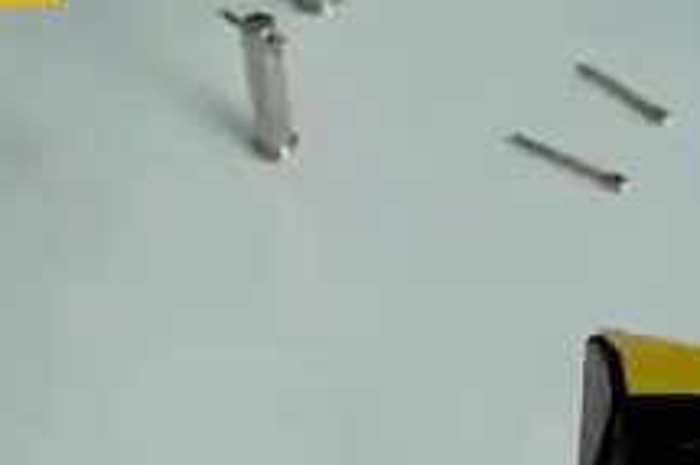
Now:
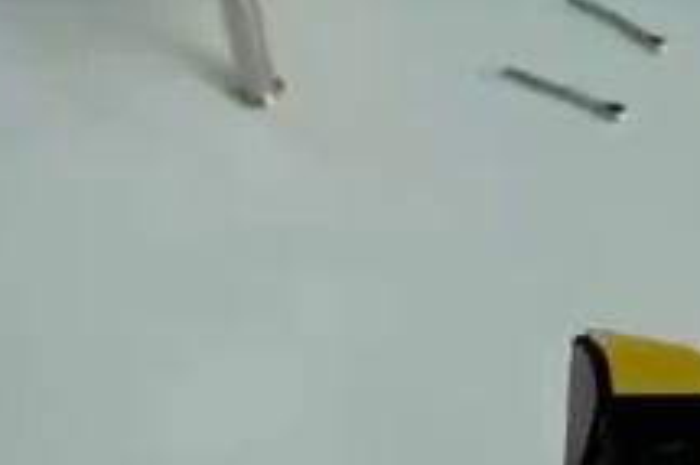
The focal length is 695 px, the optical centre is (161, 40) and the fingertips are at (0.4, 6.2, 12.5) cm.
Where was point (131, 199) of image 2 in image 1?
[146, 243]
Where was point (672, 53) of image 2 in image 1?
[676, 125]
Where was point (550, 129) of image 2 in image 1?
[554, 196]
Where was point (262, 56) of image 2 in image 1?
[280, 112]
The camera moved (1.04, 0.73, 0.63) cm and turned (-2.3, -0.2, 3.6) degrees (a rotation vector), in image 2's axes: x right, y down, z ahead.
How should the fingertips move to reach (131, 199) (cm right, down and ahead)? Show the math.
Same point in image 1: (146, 243)
Lens distortion: small
With the camera's turn undone = (146, 243) rotated by (2.3, 0.2, -3.6) degrees = (160, 214)
Shift in x = 160 - 131 = 29 px
Pixels from centre = 160 - 161 = -1 px
Depth = (focal length × move right - pixels from centre × move ahead) / shift = (695 × 1.04 - (-1) × 0.63) / 29 = (722.8 - (-0.63)) / 29 = 723.43 / 29 = 24.9 cm
Right of the camera = (x - centre x) × depth / focal length = (131 - 161) × 24.9 / 695 = -1.1 cm
Down from the camera = (y - centre y) × depth / focal length = (199 - 40) × 24.9 / 695 = 5.7 cm
Offset = (right, down, depth) - fingertips = (-1.1, 5.7, 24.9) - (0.4, 6.2, 12.5) = (-1.5, -0.5, 12.4) cm
Between the fingers? no
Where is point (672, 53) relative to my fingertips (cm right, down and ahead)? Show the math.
Same point in image 1: (676, 125)
Lens distortion: too large to triangulate
Estimated depth ≈ 22.8 cm
Right of the camera ≈ 20.9 cm
Down from the camera ≈ 0.5 cm
Offset = (right, down, depth) - fingertips = (20.9, 0.5, 22.8) - (0.4, 6.2, 12.5) = (20.5, -5.7, 10.3) cm
Between the fingers? no
